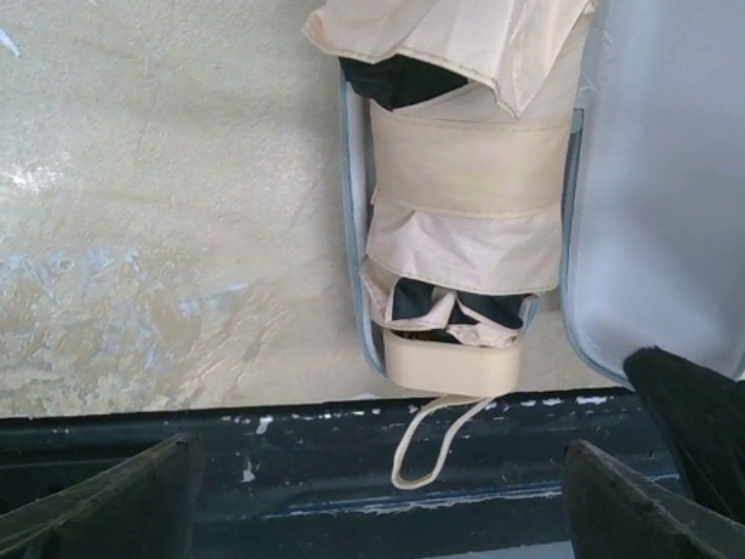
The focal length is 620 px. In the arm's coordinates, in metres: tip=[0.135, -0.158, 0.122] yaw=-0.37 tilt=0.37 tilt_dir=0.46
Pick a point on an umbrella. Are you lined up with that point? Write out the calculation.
Umbrella: at (462, 65)
Going straight down, the gripper lands at: (319, 254)
Error right in the picture ≈ 0.028 m
Error up in the picture ≈ 0.080 m
Picture right, in the arm's axes = (cos(yaw), sin(yaw)) = (cos(-0.37), sin(-0.37)) = (0.932, -0.362)
Picture up, in the arm's axes = (-sin(yaw), cos(yaw)) = (0.362, 0.932)
Move = error right × picture right + error up × picture up = 0.028 × (0.932, -0.362) + 0.080 × (0.362, 0.932) = (0.055, 0.064) m
New position = tip + move = (0.135, -0.158) + (0.055, 0.064) = (0.190, -0.094) m
Distance to move = √(0.055² + 0.064²) = 0.084 m
Lined up (within 0.02 m)? 0.084 ≥ 0.02, so no
